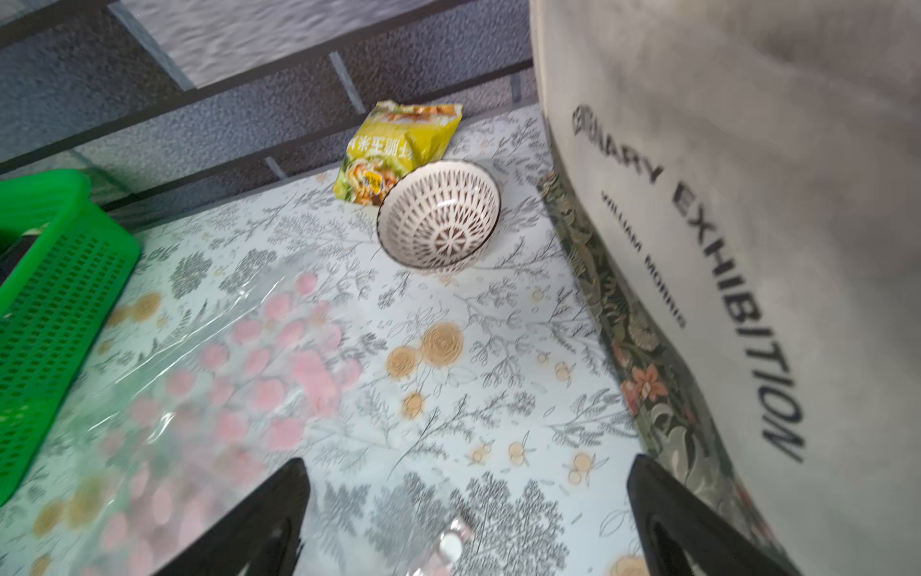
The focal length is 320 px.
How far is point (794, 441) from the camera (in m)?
0.112
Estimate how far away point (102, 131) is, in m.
0.401
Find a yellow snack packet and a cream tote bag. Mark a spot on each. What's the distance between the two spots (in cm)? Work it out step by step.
Yellow snack packet: at (393, 145), depth ≈ 35.0 cm
Cream tote bag: at (747, 200), depth ≈ 9.3 cm
Offset across the image ≈ 20.1 cm
Depth offset = 35.0 - 9.3 = 25.7 cm
Distance = sqrt(offset across the image^2 + depth offset^2) = sqrt(20.1^2 + 25.7^2) = 32.6 cm
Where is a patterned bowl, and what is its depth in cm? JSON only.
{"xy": [439, 219], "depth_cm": 34.0}
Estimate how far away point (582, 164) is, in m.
0.204
